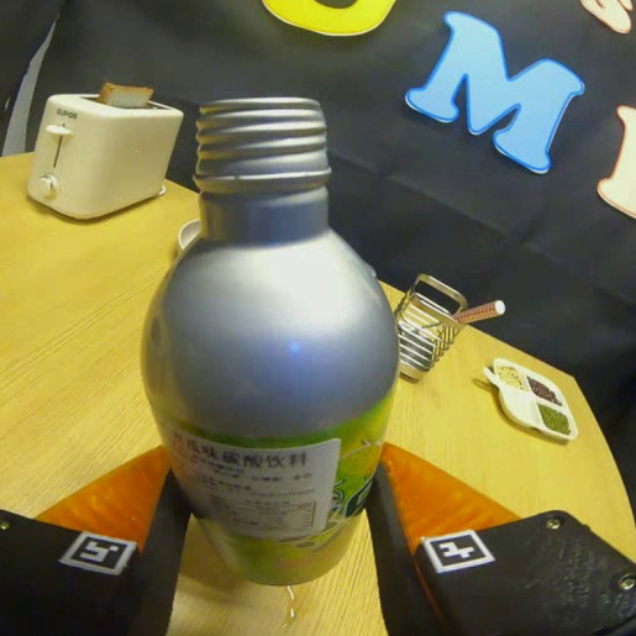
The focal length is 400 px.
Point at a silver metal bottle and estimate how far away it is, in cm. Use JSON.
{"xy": [269, 341], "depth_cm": 7.4}
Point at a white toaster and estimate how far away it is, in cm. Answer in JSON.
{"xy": [105, 143], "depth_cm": 42.5}
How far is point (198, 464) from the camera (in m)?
0.088
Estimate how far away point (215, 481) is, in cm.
8.8
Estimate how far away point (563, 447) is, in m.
0.382
